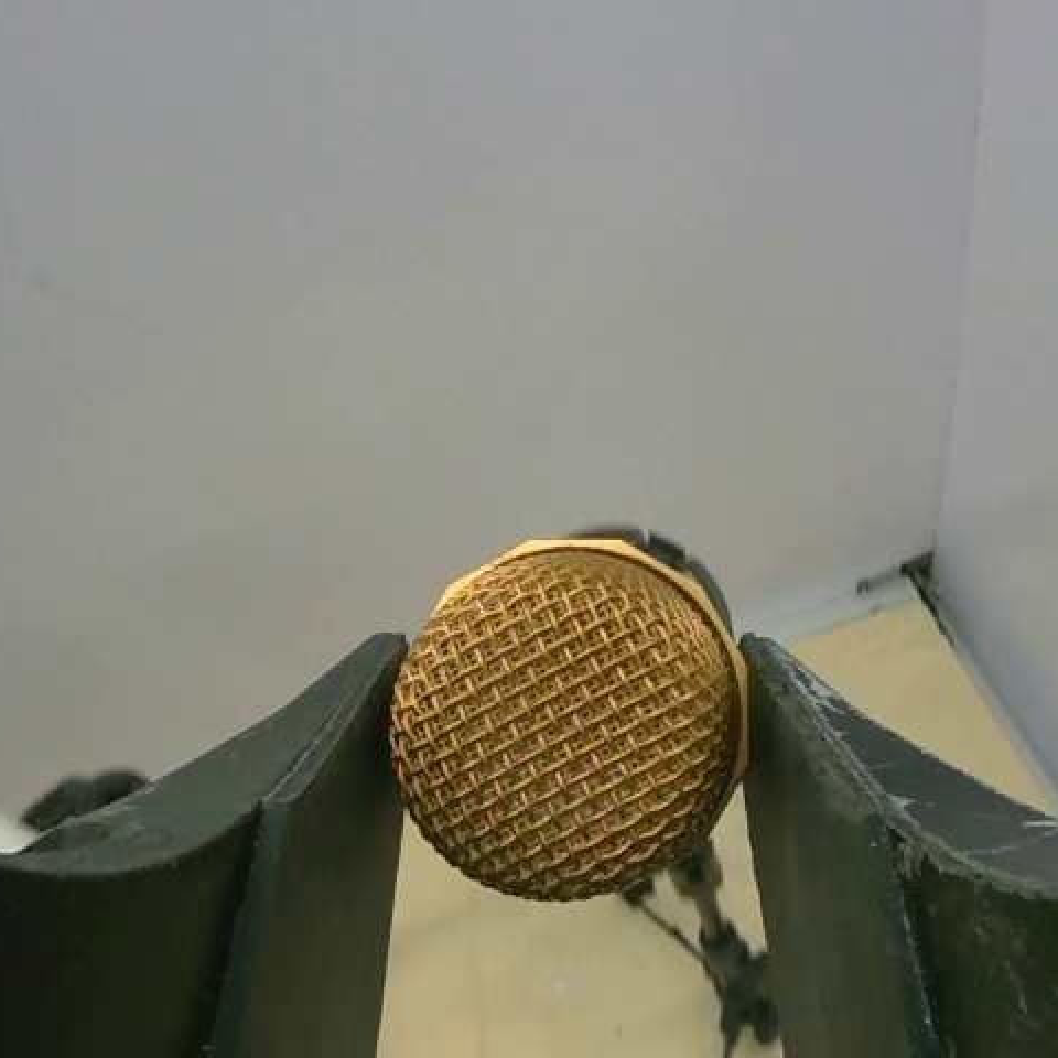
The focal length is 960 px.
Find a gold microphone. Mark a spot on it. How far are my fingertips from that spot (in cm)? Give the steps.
Where the fingertips would meet: pixel (574, 712), depth ~ 14.8 cm
Gold microphone: pixel (571, 710), depth ~ 12.6 cm
Ahead = object depth - fingertip depth = 12.6 - 14.8 = -2.2 cm
Right of the fingertips ~ 0.0 cm
Down from the fingertips ~ -0.4 cm
Total distance = sqrt(ahead**2 + right**2 + down**2) = sqrt((-2.2)**2 + 0.0**2 + (-0.4)**2) = 2.2 cm
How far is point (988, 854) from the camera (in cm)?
6.9
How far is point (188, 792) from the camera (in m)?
0.085
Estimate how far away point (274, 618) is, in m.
0.613
